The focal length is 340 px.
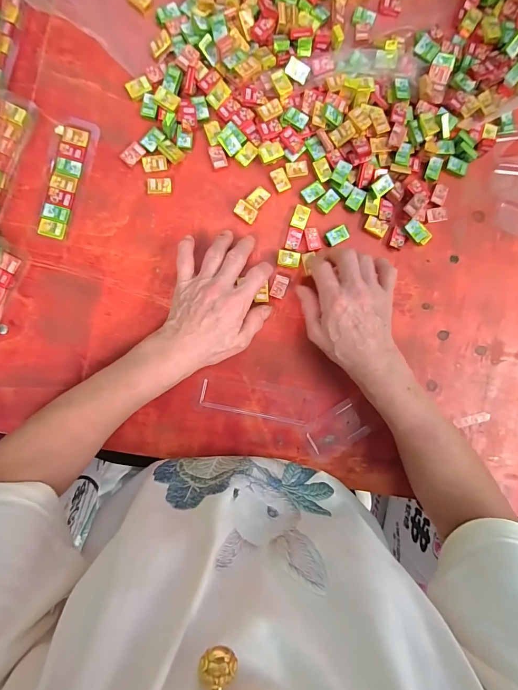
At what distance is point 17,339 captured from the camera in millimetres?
365

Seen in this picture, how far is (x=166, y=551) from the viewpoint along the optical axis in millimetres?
231

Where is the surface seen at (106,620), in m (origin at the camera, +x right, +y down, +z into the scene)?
(-0.082, 0.149, 0.183)

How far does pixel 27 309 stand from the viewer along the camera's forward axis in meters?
0.364

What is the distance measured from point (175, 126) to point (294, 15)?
0.591 ft

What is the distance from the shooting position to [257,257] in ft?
1.278

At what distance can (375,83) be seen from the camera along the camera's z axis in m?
0.398

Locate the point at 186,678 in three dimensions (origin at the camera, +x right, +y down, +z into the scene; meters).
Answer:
(-0.035, 0.162, 0.165)

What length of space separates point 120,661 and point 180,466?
178 mm

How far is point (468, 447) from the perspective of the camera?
1.102 feet

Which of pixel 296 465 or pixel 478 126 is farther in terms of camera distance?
pixel 478 126

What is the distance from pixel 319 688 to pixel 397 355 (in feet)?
0.882

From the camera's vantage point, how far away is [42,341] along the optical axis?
36.6 centimetres

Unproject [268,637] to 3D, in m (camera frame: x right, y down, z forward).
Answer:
(0.006, 0.166, 0.191)

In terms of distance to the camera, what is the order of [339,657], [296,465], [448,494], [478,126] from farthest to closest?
1. [478,126]
2. [296,465]
3. [448,494]
4. [339,657]

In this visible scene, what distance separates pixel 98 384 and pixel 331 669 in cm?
26.5

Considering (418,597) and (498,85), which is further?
(498,85)

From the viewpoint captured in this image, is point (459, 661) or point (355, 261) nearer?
point (459, 661)

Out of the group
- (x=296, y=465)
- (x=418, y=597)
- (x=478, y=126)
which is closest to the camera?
(x=418, y=597)

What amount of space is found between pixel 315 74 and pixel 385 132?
0.107 meters

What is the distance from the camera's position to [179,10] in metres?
0.378

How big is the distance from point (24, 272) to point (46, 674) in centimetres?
34.3

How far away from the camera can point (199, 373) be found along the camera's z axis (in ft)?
1.232
